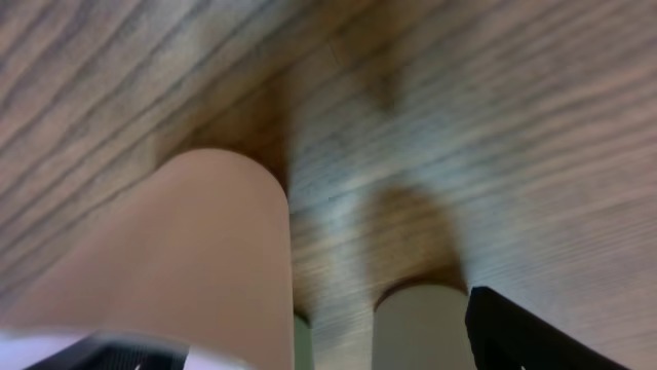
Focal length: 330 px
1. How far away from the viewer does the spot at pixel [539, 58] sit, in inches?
4.4 inches.
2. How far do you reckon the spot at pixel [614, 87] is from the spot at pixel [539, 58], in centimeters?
3.2 centimeters.
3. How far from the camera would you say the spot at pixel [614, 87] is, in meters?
0.117 meters.
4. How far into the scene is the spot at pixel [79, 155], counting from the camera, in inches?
5.4 inches.
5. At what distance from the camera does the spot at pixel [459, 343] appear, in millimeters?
155 millimeters.
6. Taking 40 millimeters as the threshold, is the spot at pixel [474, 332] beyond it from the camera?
Yes.
